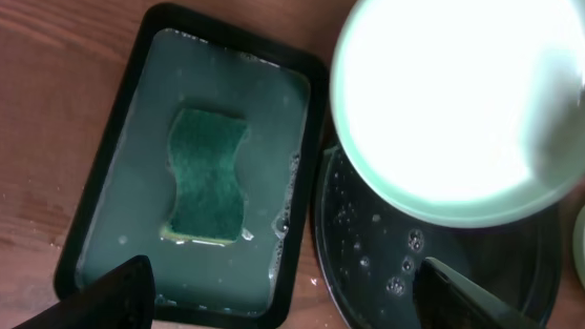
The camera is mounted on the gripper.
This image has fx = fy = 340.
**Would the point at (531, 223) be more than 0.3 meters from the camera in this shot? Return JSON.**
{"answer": true}

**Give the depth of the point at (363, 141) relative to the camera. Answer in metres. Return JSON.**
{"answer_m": 0.236}

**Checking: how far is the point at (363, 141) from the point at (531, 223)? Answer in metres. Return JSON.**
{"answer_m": 0.372}

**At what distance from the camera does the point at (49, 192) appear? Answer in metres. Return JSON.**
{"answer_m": 0.287}

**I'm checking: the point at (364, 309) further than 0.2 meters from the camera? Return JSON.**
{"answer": true}

